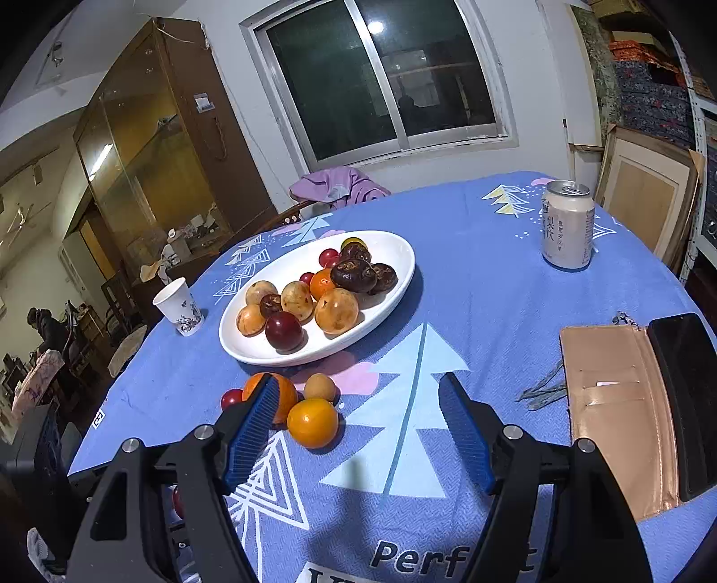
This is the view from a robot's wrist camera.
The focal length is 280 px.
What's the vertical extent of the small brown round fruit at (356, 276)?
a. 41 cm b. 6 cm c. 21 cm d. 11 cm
b
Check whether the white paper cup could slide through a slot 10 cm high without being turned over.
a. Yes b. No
a
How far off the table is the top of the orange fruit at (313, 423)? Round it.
3 cm
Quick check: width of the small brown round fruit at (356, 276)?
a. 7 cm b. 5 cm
b
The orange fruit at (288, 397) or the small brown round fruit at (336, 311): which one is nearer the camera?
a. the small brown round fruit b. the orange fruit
b
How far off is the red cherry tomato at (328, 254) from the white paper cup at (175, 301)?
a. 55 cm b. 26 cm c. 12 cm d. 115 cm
b
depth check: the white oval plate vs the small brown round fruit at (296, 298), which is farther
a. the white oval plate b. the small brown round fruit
a
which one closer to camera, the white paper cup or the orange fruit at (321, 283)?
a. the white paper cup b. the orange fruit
b
